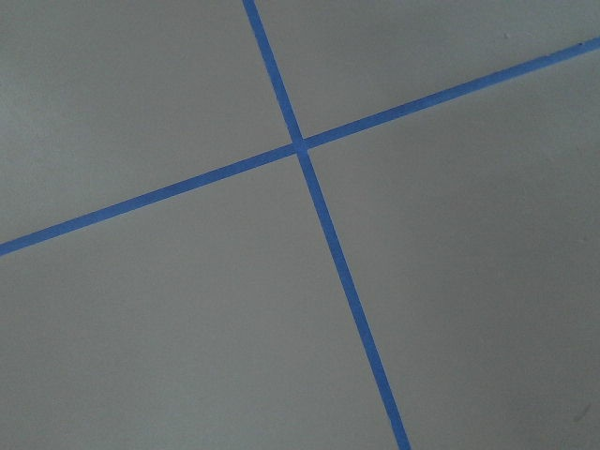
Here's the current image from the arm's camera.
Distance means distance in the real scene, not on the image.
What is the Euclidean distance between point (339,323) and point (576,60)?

around 12.4 in

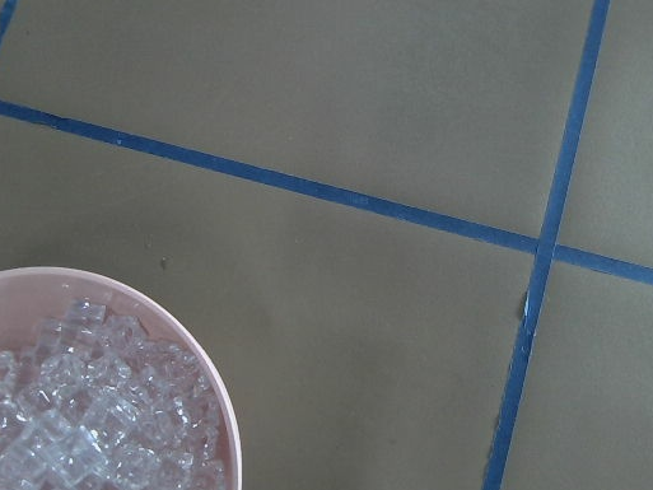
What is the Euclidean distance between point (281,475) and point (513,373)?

around 6.1 in

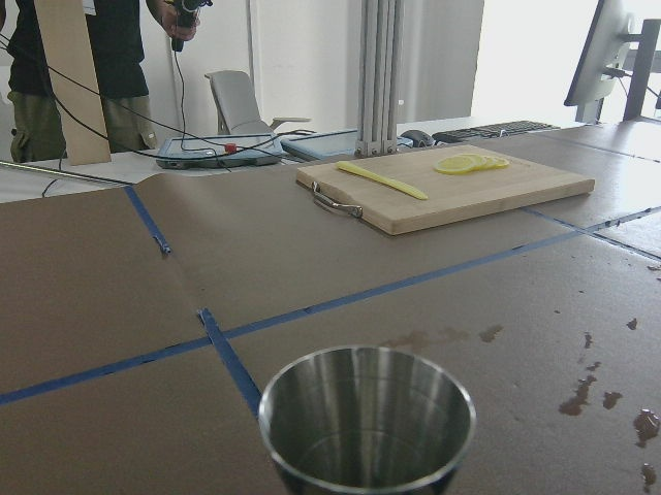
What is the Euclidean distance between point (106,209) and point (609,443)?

around 21.3 in

